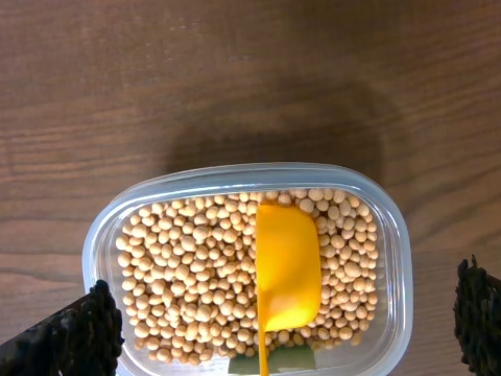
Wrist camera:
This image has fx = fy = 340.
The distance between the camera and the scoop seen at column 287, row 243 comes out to 166 mm.
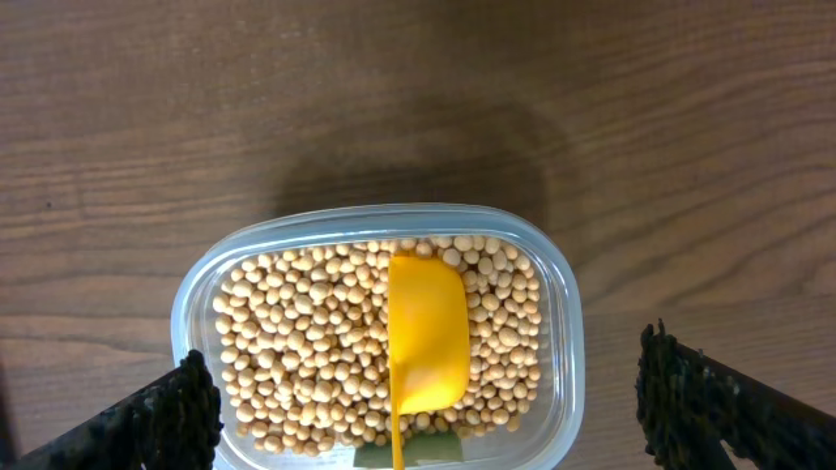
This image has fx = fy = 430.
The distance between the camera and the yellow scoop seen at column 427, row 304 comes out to 166 mm.
